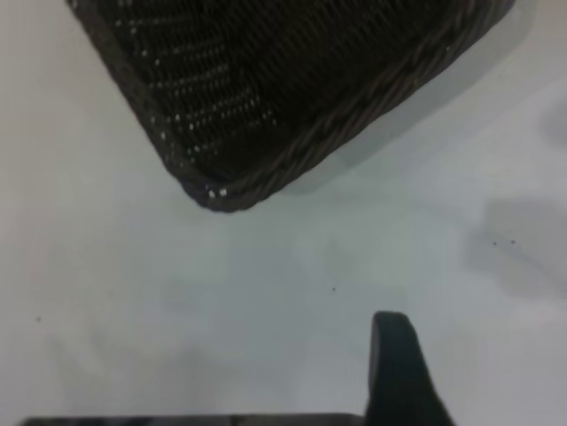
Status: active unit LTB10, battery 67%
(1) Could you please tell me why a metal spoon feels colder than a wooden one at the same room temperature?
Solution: Metal conducts heat away from your hand faster than wood does.
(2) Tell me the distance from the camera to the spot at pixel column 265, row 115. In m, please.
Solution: 0.362 m
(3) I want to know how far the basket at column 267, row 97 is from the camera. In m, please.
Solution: 0.367 m
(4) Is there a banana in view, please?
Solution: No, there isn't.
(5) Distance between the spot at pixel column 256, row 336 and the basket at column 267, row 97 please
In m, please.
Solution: 0.172 m
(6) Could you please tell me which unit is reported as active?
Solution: LTB10
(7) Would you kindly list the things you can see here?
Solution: Woven basket, pale surface, dark gripper parts, small specks
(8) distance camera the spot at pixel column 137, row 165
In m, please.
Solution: 0.422 m
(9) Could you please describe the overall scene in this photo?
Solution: A dark brown woven basket sits at the top of the view on a pale, slightly glossy surface with a few small dark specks. At the bottom, a blurry dark shape, likely part of the gripper, reaches into view beside a dark strip along the edge. The basket appears to be empty in the part that is visible.
